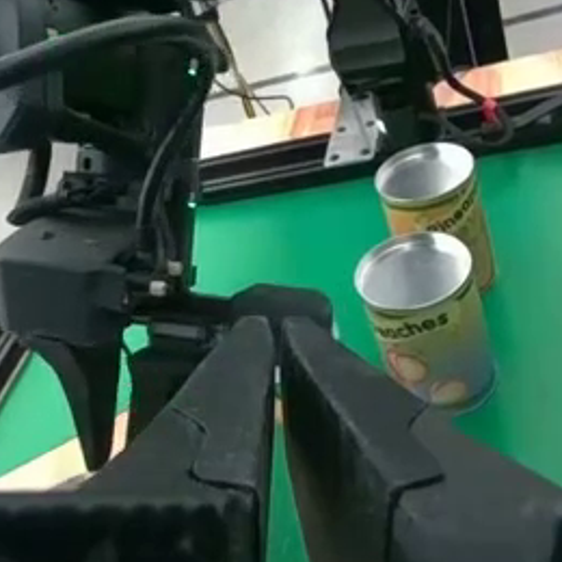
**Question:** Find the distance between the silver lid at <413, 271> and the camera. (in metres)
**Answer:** 0.415 m

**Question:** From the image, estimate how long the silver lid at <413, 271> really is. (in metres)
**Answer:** 0.069 m

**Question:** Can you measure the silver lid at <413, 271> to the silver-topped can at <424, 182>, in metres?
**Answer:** 0.087 m

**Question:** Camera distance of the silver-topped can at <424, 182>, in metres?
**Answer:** 0.477 m

